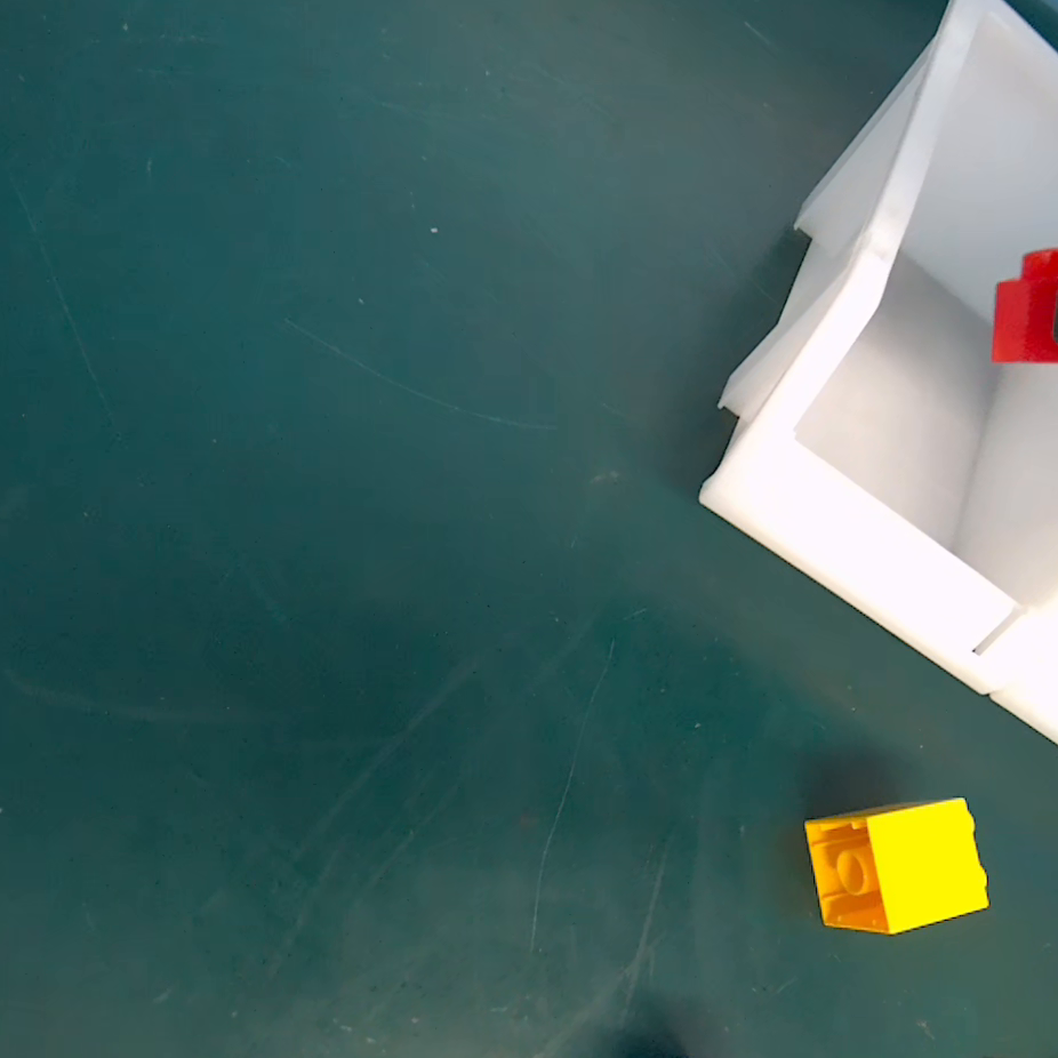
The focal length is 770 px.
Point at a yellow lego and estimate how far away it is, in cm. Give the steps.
Position in the image: (895, 860)
Opposite edges: (816, 883), (977, 855)
Size in pixels = sqrt((977 - 816)**2 + (883 - 855)**2) = 163 px
Real size ~ 4.9 cm
Depth = focal length * real size / size in pixels = 770 * 4.9 / 163 = 23.1 cm
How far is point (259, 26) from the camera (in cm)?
24.2
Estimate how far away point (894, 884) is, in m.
0.22
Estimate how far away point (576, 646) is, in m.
0.23
